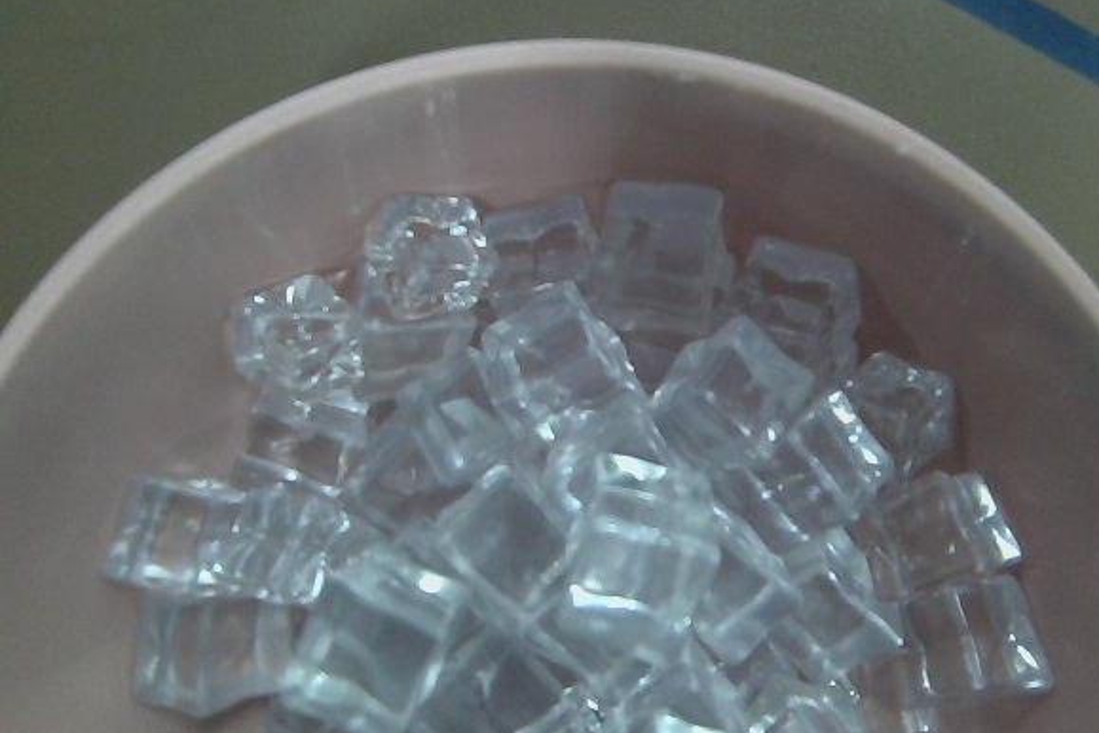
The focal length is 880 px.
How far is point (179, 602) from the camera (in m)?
0.17
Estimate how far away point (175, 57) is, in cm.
21.2
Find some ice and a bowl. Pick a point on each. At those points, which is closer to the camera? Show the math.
Ice: at (213, 654), depth ≈ 17.5 cm
Bowl: at (120, 388), depth ≈ 14.8 cm
Compare the depths: 14.8 < 17.5
Answer: bowl
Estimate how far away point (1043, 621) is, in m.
0.17
